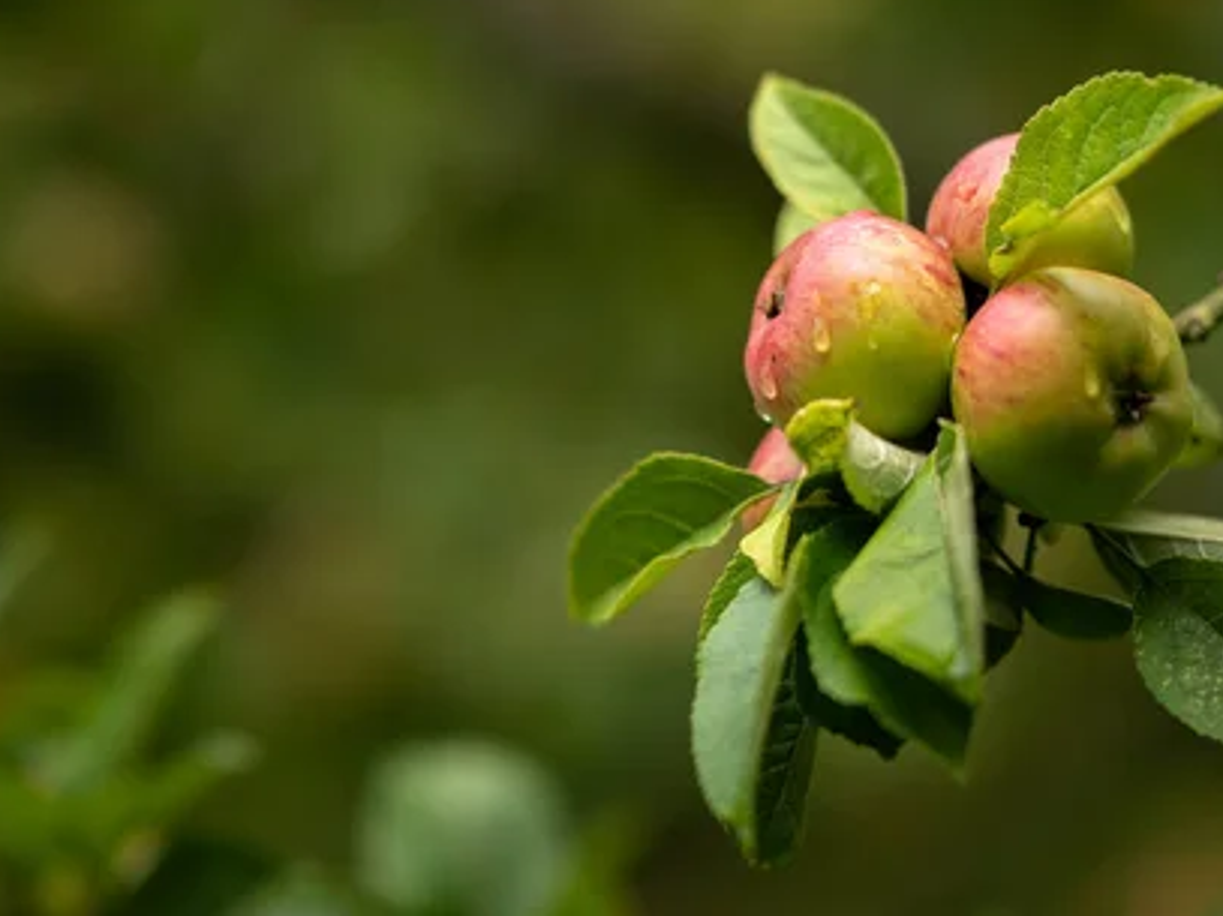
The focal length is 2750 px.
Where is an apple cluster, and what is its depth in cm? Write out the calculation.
Position in the image: (981, 346)
Opposite edges: (758, 289), (1191, 400)
Apparent size = sqrt((1191 - 758)^2 + (400 - 289)^2) = 447 px
Actual size ≈ 9.3 cm
Depth = focal length * actual size / apparent size = 2750 * 9.3 / 447 = 57.2 cm
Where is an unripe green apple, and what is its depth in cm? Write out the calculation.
Position in the image: (1071, 391)
Opposite edges: (1053, 268), (1092, 518)
Apparent size = sqrt((1092 - 1053)^2 + (518 - 268)^2) = 253 px
Actual size ≈ 5.2 cm
Depth = focal length * actual size / apparent size = 2750 * 5.2 / 253 = 56.5 cm
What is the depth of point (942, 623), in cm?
52.3
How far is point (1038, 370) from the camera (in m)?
0.552
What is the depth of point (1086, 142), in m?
0.567
